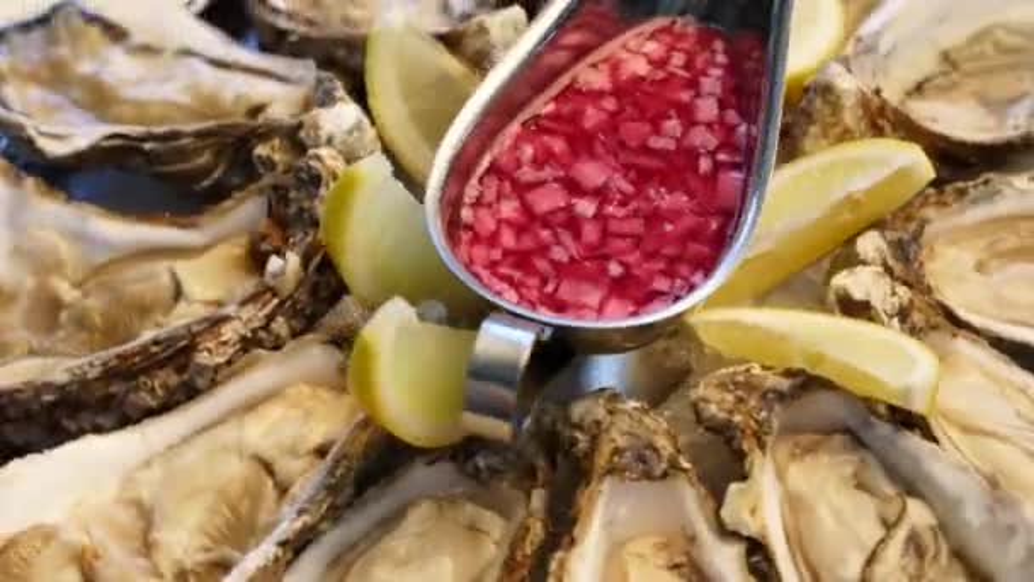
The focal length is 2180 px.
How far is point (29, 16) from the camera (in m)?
0.62
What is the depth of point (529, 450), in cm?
52.8
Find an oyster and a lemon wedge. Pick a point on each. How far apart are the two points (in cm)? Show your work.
Oyster: at (970, 252), depth ≈ 58.2 cm
Lemon wedge: at (827, 351), depth ≈ 52.5 cm
Gap in the image plane ≈ 5.2 cm
Depth gap = 58.2 - 52.5 = 5.7 cm
Total distance = √(gap in the image plane² + depth gap²) = √(5.2² + 5.7²) = 7.7 cm
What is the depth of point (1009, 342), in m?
0.56
